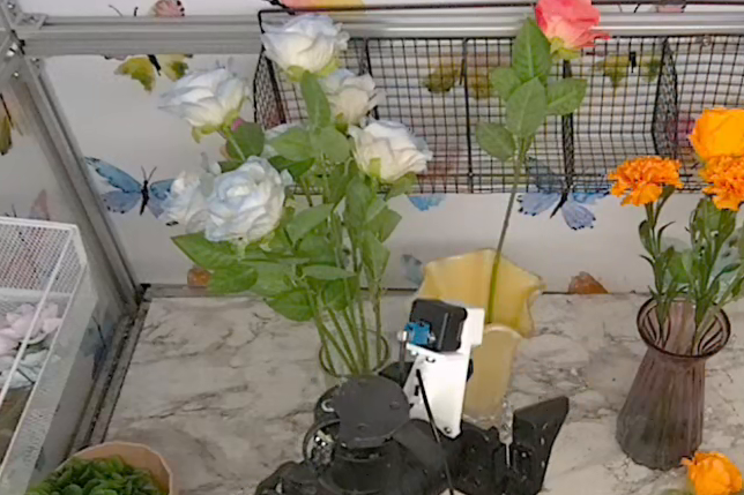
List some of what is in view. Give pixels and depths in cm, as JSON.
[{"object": "pink artificial rose", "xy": [535, 80], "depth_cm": 85.2}, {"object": "orange flower front", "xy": [730, 181], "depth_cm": 81.9}, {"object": "small orange marigold flower", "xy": [639, 180], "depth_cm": 84.9}, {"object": "purple ribbed glass vase", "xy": [661, 414], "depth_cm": 99.7}]
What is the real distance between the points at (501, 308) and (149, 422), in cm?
47.7
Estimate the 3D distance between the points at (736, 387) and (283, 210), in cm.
63.7
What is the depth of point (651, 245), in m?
0.901
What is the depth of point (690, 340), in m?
0.950
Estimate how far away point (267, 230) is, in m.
0.773
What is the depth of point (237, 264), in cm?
84.3
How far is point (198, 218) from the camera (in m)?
0.793
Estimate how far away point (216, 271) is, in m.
0.848
